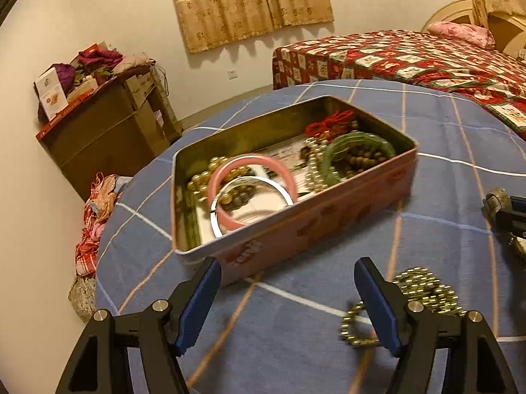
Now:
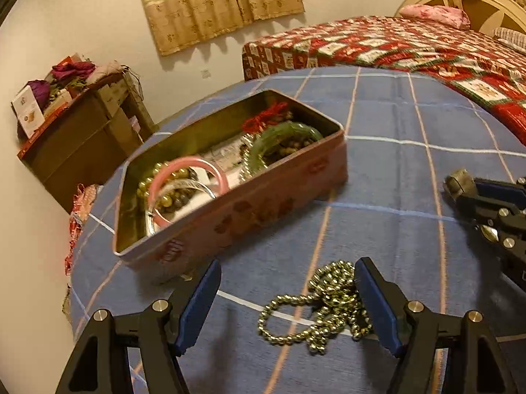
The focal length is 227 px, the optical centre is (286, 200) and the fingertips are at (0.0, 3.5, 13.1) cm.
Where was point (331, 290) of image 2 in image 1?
[412, 293]
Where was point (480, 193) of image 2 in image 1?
[515, 209]
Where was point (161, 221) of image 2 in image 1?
[224, 219]
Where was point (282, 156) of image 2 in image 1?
[351, 164]
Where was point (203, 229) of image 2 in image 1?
[285, 231]
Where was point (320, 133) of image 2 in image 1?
[391, 145]
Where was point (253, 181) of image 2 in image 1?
[341, 186]
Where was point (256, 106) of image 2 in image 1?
[316, 111]
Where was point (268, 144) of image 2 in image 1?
[336, 151]
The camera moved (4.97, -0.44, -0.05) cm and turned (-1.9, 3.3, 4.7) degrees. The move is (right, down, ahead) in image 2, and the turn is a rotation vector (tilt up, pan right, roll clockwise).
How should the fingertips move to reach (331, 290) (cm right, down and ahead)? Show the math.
Same point in image 1: (412, 293)
Lens distortion: too large to triangulate
Estimated depth ≈ 12.2 cm
Right of the camera ≈ 2.6 cm
Down from the camera ≈ 5.2 cm
From the fingertips = (right, down, depth) - fingertips = (2.6, 5.2, 12.2) - (0.0, 3.5, 13.1) = (2.6, 1.7, -0.9) cm
Would the fingertips close on that exact spot? maybe
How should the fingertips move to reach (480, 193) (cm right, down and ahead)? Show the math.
Same point in image 1: (515, 209)
Lens distortion: too large to triangulate
Estimated depth ≈ 12.9 cm
Right of the camera ≈ 15.3 cm
Down from the camera ≈ -0.5 cm
From the fingertips = (right, down, depth) - fingertips = (15.3, -0.5, 12.9) - (0.0, 3.5, 13.1) = (15.3, -4.0, -0.2) cm
Would the fingertips close on that exact spot? no
